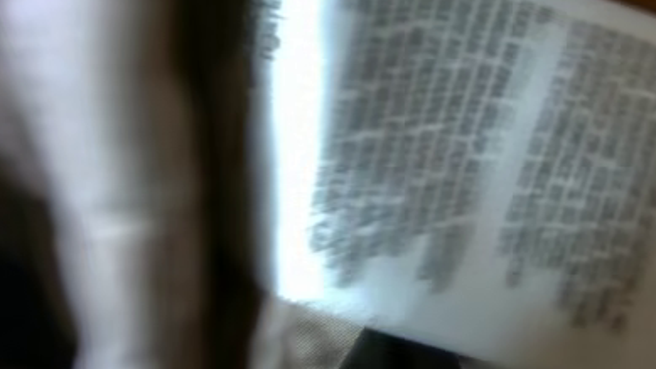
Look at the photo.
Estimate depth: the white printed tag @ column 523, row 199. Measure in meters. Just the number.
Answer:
0.07
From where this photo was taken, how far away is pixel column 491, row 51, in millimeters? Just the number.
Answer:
70
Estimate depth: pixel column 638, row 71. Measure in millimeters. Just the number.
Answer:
64
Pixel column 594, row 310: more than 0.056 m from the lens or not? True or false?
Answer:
true
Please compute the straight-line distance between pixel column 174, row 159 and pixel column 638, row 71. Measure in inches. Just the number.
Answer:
3
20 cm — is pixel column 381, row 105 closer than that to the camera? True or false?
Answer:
true
